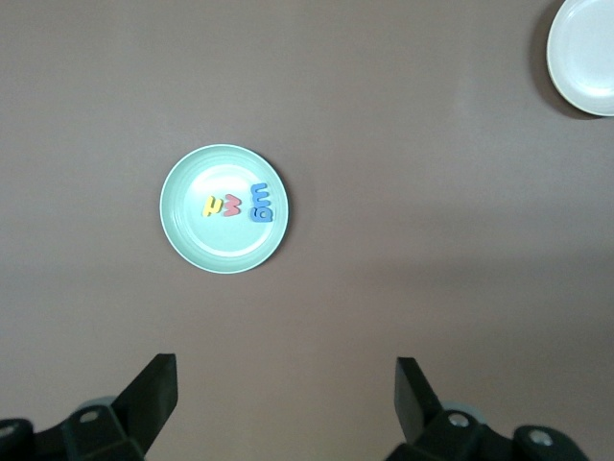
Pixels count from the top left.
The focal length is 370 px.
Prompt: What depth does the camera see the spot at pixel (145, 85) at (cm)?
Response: approximately 57 cm

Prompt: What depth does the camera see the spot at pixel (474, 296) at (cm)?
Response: approximately 61 cm

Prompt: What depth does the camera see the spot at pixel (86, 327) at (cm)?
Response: approximately 63 cm

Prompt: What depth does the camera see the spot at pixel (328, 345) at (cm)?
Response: approximately 63 cm

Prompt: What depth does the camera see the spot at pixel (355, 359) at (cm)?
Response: approximately 63 cm

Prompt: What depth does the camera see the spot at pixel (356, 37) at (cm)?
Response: approximately 56 cm

